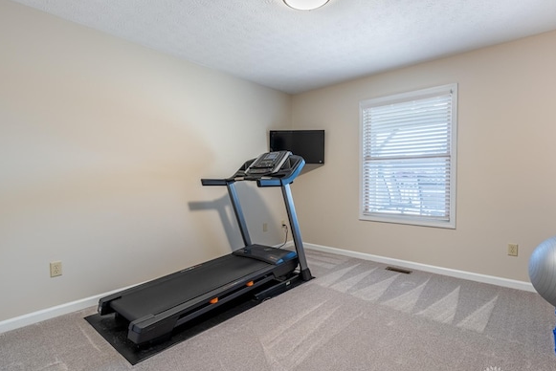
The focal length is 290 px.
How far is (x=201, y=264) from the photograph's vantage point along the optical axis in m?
2.93

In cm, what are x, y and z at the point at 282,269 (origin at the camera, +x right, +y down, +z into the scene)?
(5, 84, 286)

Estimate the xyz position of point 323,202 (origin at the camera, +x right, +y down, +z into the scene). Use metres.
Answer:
(0.68, 0.25, 4.19)

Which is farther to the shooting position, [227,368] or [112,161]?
[112,161]

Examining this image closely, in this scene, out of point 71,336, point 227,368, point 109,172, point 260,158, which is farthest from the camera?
point 260,158

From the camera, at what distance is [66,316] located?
7.52 ft

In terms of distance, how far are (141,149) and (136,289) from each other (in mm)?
1297

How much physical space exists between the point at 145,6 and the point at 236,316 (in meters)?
2.50

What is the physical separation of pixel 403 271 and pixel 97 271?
124 inches

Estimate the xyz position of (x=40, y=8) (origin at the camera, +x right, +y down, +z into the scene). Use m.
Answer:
(-1.82, -1.36, 2.21)

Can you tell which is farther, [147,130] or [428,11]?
[147,130]

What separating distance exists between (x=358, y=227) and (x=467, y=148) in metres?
1.56

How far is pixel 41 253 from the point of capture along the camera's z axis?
2242 mm

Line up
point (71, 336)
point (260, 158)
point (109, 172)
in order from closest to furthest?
point (71, 336), point (109, 172), point (260, 158)

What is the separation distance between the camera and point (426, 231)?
10.8ft

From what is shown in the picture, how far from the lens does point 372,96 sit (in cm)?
365

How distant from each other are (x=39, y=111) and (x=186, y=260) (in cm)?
188

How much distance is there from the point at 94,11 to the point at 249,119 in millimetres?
1981

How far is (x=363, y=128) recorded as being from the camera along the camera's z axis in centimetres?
377

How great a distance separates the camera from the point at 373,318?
87.2 inches

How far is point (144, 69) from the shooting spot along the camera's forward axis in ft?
9.28

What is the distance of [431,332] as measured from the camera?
2008 mm

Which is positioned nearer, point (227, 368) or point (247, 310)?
point (227, 368)
